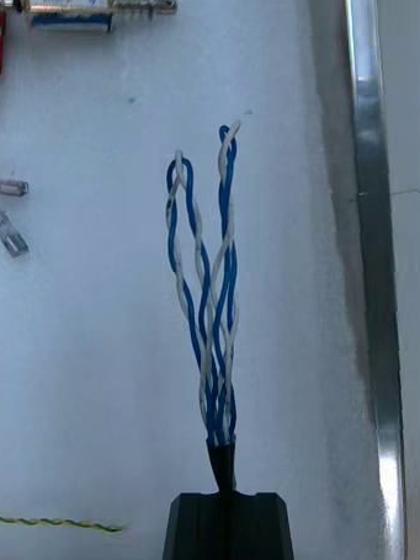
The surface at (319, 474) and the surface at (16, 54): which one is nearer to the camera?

the surface at (16, 54)

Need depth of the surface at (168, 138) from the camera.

18.9 cm

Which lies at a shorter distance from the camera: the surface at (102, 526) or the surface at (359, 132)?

the surface at (359, 132)

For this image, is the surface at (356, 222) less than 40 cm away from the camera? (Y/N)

Y

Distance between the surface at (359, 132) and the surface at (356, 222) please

3.4 cm

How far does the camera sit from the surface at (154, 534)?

21.4 cm

